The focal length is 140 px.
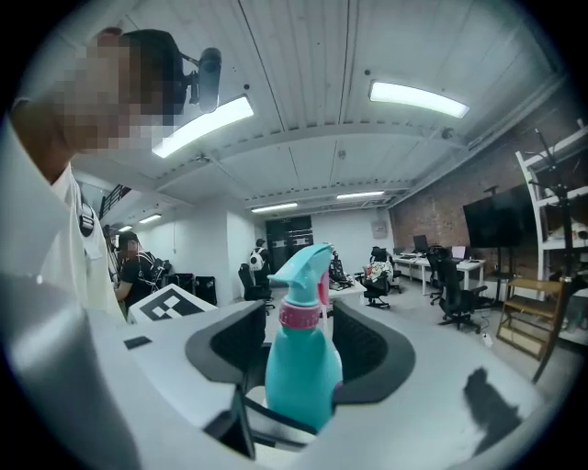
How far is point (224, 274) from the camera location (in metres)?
2.888

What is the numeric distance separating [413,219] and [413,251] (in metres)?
0.958

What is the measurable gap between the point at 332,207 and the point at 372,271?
9.324 ft

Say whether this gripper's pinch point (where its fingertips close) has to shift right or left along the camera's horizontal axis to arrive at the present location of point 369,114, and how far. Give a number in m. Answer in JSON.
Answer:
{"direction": "right", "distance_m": 0.910}

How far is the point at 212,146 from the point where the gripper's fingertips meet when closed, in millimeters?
2257

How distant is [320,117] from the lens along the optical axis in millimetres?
1383

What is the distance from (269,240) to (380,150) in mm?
4108

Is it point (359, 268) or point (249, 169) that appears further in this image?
point (359, 268)

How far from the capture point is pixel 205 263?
291.5cm

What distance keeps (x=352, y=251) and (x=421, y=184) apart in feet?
9.536

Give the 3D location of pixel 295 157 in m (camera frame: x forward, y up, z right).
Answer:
(2.166, 1.323, -0.045)

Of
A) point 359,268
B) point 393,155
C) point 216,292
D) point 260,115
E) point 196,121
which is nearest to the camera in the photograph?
point 196,121

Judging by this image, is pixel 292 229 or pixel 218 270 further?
pixel 292 229

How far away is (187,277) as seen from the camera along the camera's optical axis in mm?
2837

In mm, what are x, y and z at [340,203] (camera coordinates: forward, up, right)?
(4184, 1007, 1327)

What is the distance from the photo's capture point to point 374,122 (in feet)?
4.657

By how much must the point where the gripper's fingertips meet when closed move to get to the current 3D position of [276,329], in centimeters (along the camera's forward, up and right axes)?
(203.2, -158.5, -37.6)

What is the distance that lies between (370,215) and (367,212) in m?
0.141

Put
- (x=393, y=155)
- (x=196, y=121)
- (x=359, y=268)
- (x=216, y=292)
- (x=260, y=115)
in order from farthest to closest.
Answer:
1. (x=359, y=268)
2. (x=216, y=292)
3. (x=393, y=155)
4. (x=260, y=115)
5. (x=196, y=121)

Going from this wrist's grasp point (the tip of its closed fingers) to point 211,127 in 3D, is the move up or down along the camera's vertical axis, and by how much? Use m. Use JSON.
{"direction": "up", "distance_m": 1.011}

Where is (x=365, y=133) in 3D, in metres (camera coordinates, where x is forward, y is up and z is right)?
(1.459, 1.326, 0.871)

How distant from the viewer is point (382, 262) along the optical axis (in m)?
2.212

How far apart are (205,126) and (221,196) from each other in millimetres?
2351

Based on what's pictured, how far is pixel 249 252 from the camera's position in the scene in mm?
3861

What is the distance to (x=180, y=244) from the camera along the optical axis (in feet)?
9.766

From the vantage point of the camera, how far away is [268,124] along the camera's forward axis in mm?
1419
